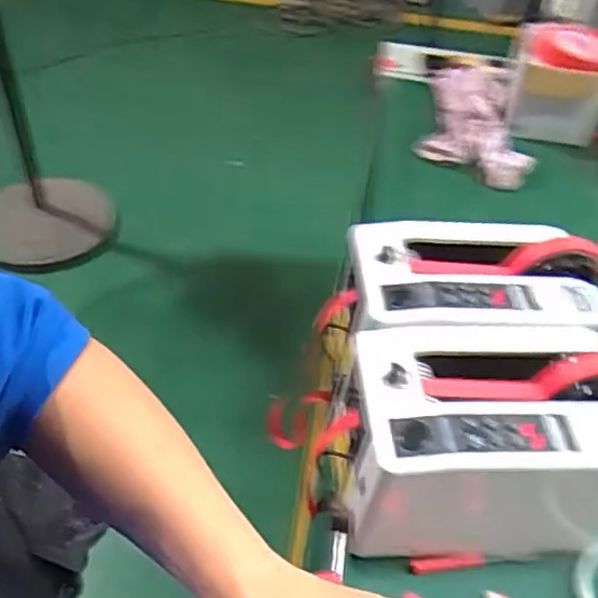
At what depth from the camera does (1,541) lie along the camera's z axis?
0.277 meters

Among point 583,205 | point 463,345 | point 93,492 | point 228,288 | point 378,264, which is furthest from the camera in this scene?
point 228,288

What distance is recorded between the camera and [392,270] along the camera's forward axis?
607 mm

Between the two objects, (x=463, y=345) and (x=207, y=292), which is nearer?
(x=463, y=345)

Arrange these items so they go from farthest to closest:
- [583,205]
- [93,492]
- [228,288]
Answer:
1. [228,288]
2. [583,205]
3. [93,492]

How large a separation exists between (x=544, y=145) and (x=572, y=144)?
48 millimetres

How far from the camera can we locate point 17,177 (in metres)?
2.165

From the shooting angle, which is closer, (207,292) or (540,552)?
(540,552)

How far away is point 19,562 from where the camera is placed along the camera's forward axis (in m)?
0.281

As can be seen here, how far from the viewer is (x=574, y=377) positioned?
0.525 meters

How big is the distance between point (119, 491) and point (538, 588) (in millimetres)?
412

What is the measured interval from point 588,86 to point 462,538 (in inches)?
30.65

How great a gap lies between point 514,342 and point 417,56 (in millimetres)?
863

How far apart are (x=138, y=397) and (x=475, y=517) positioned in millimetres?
343

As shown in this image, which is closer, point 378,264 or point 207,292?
point 378,264

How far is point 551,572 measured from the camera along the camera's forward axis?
56.1 centimetres

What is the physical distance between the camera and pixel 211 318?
1.763m

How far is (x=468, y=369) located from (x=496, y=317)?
59 mm

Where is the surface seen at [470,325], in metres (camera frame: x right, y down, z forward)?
(0.145, 0.023, 0.558)

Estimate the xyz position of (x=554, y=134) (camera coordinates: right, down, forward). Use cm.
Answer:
(39.7, -25.6, 103.3)

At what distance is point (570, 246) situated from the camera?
61.9cm

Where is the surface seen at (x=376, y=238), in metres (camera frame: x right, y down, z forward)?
(0.074, -0.058, 0.630)

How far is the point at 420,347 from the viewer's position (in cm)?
53.8
